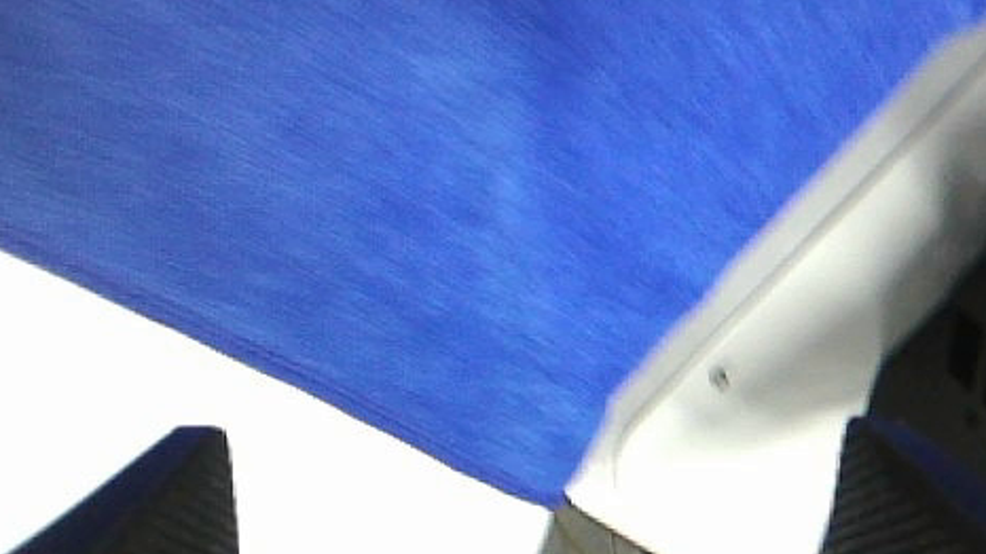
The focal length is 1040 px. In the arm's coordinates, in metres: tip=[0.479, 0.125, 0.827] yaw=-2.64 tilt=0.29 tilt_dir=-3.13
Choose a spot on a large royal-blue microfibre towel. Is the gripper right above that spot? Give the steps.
Large royal-blue microfibre towel: at (390, 81)
Going straight down, the gripper lands at: (404, 166)
Gap right in the image ≈ -0.002 m
Gap up in the image ≈ 0.017 m
Image right, in the arm's axes = (cos(yaw), sin(yaw)) = (cos(-2.64), sin(-2.64)) = (-0.877, -0.481)
Image up, in the arm's axes = (-sin(yaw), cos(yaw)) = (0.481, -0.877)
Move = gap right × image right + gap up × image up = -0.002 × (-0.877, -0.481) + 0.017 × (0.481, -0.877) = (0.010, -0.014) m
Target = tip + move = (0.479, 0.125) + (0.010, -0.014) = (0.489, 0.111) m
Length of the move = √(0.010² + (-0.014)²) = 0.017 m
Lined up (within 0.02 m)? 0.017 < 0.02, so yes
